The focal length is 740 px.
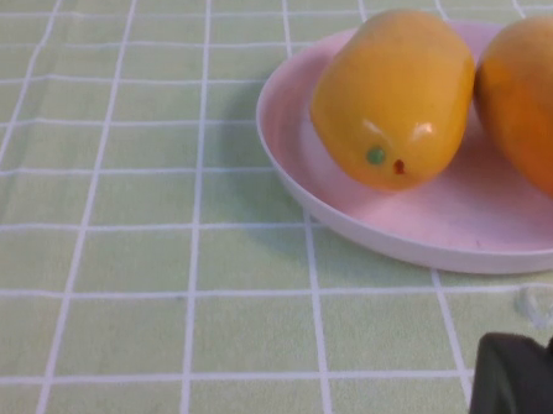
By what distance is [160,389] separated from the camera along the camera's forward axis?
0.258 meters

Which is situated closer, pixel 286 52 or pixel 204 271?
pixel 204 271

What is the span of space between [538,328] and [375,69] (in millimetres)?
118

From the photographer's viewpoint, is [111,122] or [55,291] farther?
[111,122]

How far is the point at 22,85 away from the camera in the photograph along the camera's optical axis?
409mm

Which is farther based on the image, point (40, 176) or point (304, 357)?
point (40, 176)

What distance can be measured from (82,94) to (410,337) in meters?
0.228

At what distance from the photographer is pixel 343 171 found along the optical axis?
34.7cm

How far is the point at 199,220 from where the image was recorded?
12.80 inches

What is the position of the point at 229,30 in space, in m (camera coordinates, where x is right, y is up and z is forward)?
(-0.029, 0.108, 0.461)

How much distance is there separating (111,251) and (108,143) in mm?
79

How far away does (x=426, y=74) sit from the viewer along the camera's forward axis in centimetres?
30.7

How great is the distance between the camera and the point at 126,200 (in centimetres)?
33.5

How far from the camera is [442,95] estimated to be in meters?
0.306

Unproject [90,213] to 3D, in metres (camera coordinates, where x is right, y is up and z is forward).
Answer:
(-0.082, -0.003, 0.329)

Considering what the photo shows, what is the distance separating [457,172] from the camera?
34.8cm

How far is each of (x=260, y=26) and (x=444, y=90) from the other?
0.187 meters

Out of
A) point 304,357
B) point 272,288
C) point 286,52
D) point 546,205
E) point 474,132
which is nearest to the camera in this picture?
point 304,357

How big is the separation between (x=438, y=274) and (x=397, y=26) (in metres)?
0.112

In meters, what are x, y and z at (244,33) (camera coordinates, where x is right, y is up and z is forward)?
(-0.020, 0.105, 0.457)

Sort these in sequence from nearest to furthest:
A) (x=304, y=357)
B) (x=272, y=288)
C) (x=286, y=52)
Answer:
1. (x=304, y=357)
2. (x=272, y=288)
3. (x=286, y=52)

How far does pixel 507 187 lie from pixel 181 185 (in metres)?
0.147

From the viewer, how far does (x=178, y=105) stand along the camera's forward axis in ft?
1.299
